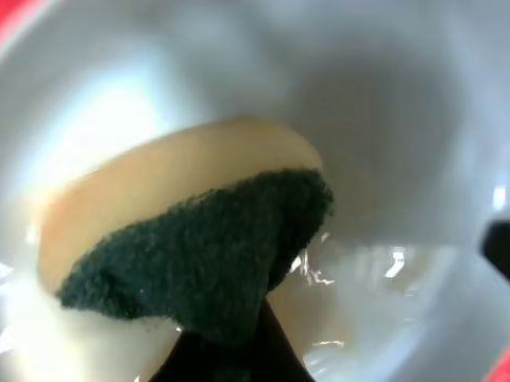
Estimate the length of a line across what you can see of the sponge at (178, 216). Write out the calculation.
Real size ≈ 6.7 cm
Edge pixels: (68, 190), (302, 247)
Size in the image = √((302 - 68)² + (247 - 190)²) = 241 px
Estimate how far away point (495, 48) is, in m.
0.10
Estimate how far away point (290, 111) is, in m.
0.09
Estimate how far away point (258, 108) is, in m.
0.09
